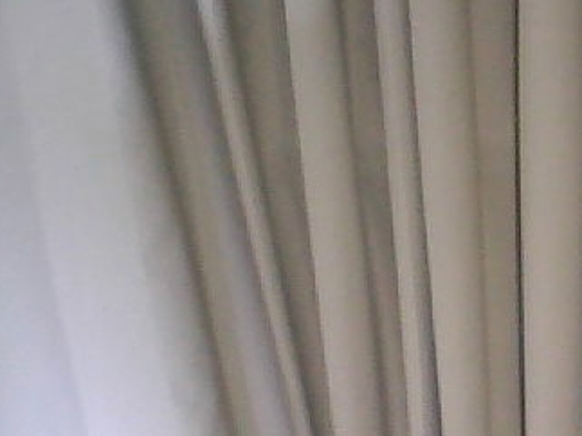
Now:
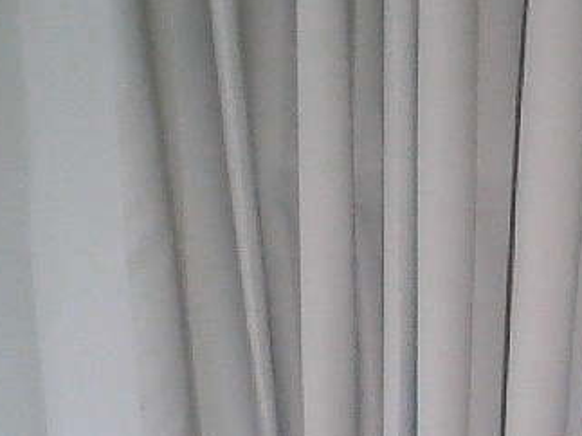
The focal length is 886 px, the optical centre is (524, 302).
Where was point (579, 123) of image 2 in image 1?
[579, 76]
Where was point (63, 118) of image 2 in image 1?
[62, 110]
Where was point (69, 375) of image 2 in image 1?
[99, 358]
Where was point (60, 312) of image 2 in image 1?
[83, 299]
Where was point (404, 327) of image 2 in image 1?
[418, 288]
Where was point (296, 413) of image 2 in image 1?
[320, 374]
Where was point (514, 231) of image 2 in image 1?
[520, 188]
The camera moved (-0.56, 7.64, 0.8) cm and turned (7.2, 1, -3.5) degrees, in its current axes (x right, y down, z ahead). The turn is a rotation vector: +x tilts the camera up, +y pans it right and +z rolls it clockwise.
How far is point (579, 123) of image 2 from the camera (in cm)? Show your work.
In image 1: (579, 76)
Lens distortion: small
Corrected for the turn = (579, 76) rotated by (-7.2, -1, 3.5) degrees = (572, 195)
Disparity in y = 195 − 123 = 72 px
Pixels from centre = 195 − 302 = -107 px
Depth = (focal length × move down − pixels from centre × move ahead) ÷ disparity = (886 × 7.64 − (-107) × 0.8) ÷ 72 = (6769.04 − (-85.6)) ÷ 72 = 6854.64 ÷ 72 = 95.2 cm
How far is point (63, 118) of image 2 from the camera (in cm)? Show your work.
In image 1: (62, 110)
Lens distortion: small
Corrected for the turn = (62, 110) rotated by (-7.2, -1, 3.5) degrees = (61, 195)
Disparity in y = 195 − 118 = 77 px
Pixels from centre = 195 − 302 = -107 px
Depth = (focal length × move down − pixels from centre × move ahead) ÷ disparity = (886 × 7.64 − (-107) × 0.8) ÷ 77 = (6769.04 − (-85.6)) ÷ 77 = 6854.64 ÷ 77 = 89.0 cm
